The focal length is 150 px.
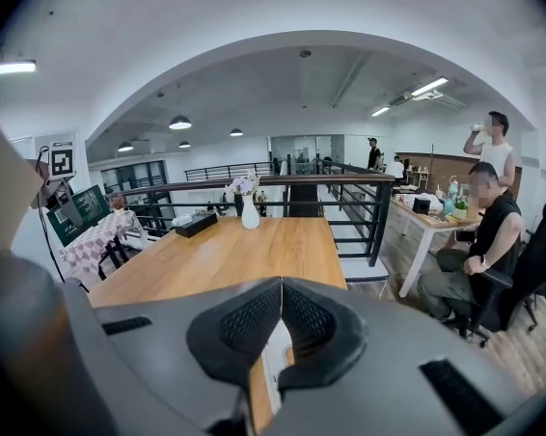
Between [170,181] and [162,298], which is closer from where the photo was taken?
[162,298]

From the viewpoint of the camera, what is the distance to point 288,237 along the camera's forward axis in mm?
740

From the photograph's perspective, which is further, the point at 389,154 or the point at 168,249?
the point at 389,154

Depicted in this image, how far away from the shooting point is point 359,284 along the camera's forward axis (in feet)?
4.05

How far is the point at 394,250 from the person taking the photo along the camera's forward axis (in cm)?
158.2

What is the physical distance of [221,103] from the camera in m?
4.36

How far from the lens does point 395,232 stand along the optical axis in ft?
6.33

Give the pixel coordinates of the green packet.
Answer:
[94,205]

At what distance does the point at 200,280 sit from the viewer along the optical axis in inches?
19.70

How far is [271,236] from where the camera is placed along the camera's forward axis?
2.494 ft

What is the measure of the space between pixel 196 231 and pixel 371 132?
6945mm

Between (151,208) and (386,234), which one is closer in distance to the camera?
(151,208)

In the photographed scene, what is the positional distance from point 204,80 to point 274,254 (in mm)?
4752

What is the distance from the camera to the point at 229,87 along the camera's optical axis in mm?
3348

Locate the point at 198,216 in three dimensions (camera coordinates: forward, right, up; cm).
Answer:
(89.0, -48.1, 0.5)

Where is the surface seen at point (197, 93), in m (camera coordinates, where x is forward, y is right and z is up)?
(3.315, -2.404, 3.766)

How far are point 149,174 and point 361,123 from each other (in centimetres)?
955.5

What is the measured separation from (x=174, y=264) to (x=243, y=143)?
20.910 ft
